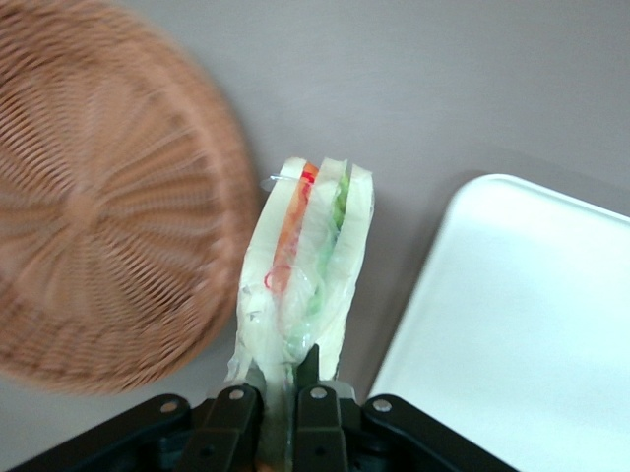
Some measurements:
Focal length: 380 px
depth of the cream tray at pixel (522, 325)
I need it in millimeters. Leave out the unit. 324
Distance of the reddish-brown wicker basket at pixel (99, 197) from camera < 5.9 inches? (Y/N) N
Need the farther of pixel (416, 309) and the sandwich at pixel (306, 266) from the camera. pixel (416, 309)
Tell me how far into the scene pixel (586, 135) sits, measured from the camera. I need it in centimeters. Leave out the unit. 28.7
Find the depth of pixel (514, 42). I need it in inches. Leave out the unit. 10.8
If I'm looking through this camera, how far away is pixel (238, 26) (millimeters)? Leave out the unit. 284
